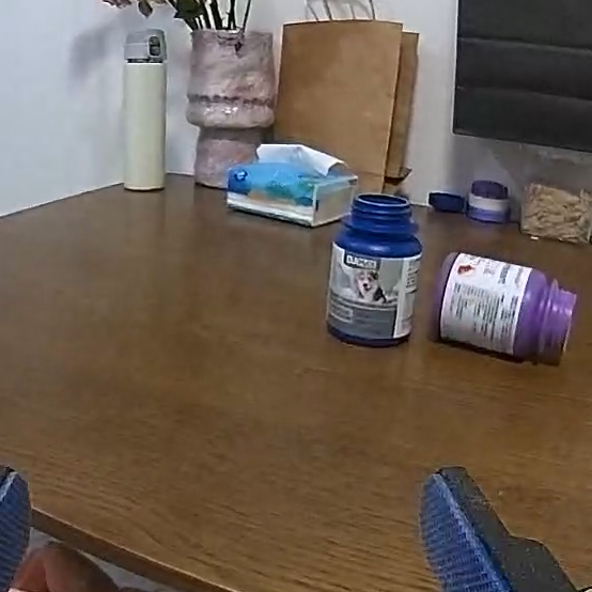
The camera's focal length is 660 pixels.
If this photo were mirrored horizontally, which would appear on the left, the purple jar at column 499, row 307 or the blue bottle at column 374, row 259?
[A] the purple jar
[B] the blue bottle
A
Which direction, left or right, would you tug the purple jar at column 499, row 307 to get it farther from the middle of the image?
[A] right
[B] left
A
